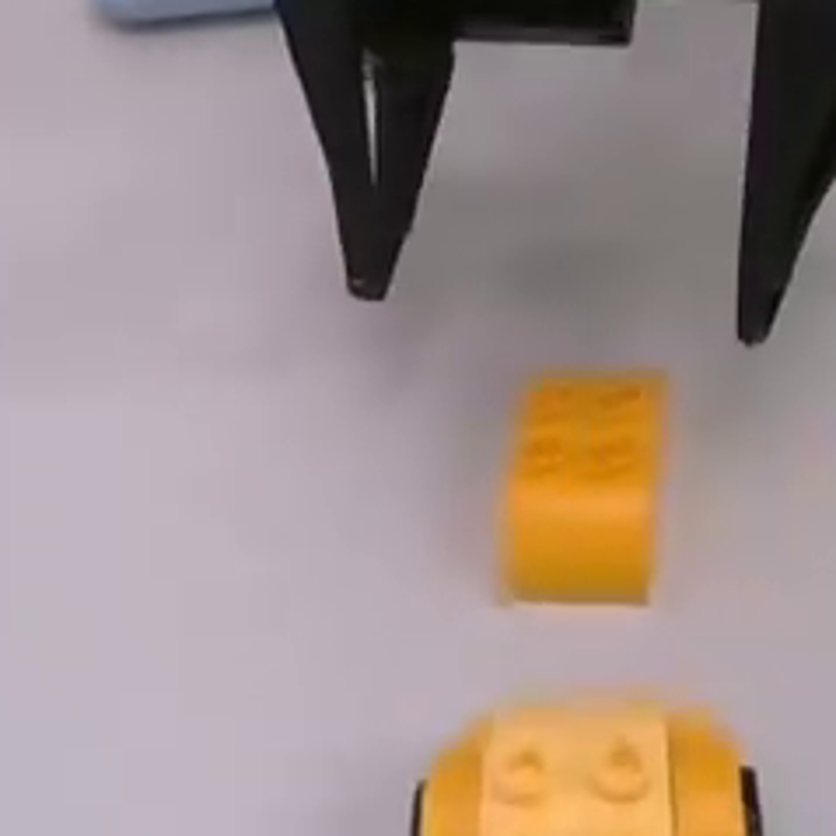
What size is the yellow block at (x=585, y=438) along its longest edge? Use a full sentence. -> The estimate for the length of the yellow block at (x=585, y=438) is 5.3 centimetres.
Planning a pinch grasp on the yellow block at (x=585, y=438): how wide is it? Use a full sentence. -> For the yellow block at (x=585, y=438), the width is 3.2 centimetres.
